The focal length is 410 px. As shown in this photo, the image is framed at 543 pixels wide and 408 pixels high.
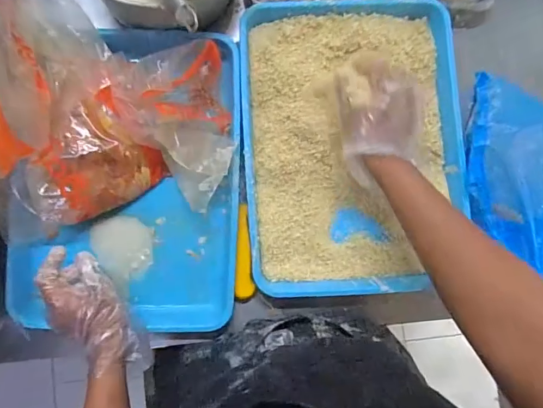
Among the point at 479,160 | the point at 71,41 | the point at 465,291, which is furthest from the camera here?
the point at 479,160

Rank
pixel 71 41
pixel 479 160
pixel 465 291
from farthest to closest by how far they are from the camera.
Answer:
pixel 479 160 > pixel 71 41 > pixel 465 291

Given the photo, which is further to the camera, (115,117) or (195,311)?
(195,311)

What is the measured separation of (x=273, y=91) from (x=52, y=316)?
0.41 meters

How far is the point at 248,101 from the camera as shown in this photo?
1.838 feet

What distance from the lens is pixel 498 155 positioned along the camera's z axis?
567mm

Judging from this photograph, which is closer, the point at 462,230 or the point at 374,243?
the point at 462,230

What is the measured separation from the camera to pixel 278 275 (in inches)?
22.95

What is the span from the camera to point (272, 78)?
0.58 meters

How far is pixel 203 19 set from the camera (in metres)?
0.58

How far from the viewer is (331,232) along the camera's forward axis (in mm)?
599

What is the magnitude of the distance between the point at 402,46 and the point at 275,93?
196mm

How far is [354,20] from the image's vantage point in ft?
1.92

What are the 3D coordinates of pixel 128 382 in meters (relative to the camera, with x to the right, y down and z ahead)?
(-0.179, 0.221, 0.502)

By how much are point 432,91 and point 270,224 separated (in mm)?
305

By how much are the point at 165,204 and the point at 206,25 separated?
27.2 cm

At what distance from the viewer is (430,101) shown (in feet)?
2.01

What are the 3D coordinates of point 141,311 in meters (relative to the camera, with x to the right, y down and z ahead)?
(-0.185, 0.151, 0.566)

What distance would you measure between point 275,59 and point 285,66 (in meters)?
0.02

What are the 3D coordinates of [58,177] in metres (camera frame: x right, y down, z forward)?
(-0.268, -0.034, 0.487)

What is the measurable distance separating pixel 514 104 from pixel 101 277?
0.61 m

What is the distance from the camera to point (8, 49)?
39.8 cm
